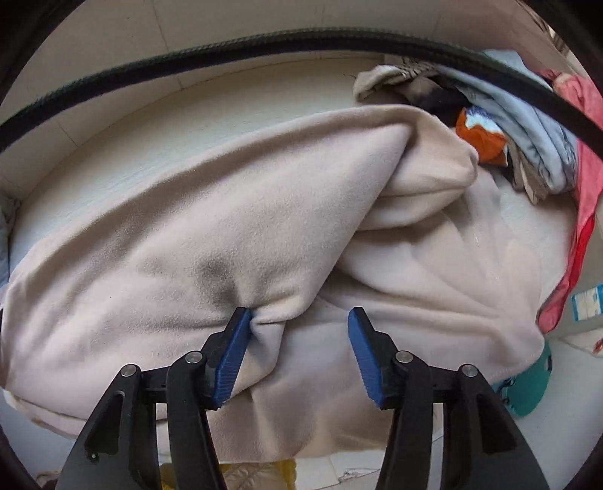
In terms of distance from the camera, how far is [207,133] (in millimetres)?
199

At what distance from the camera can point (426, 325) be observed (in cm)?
12.6

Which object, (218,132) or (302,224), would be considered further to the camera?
(218,132)

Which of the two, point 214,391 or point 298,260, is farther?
point 298,260

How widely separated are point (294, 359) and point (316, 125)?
132 millimetres

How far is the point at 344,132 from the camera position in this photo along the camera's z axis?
0.400ft

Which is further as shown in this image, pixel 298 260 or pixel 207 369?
pixel 298 260

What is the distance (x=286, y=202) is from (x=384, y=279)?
0.072m

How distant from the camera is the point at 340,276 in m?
0.141

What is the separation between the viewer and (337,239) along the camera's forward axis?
114 millimetres

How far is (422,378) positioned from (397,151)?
121mm

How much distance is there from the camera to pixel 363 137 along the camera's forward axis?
12.1 centimetres

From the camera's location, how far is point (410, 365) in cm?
6.8

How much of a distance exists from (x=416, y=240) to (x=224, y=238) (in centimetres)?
12.1

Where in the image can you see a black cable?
(264, 49)

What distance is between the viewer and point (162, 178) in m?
0.112

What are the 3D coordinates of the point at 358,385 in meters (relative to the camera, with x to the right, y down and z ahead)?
(0.033, 0.073, 0.112)

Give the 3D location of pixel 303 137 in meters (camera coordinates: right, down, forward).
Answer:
(0.002, -0.066, 0.120)
